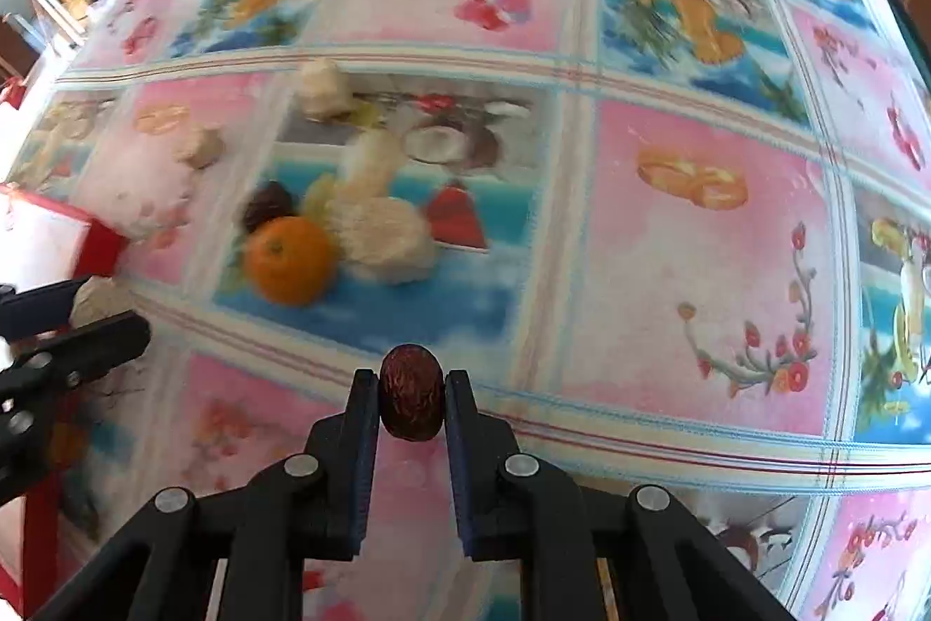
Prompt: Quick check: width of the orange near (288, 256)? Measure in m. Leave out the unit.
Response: 0.032

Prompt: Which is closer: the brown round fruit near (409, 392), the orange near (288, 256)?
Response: brown round fruit

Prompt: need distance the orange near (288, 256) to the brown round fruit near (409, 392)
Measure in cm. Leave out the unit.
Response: 6.4

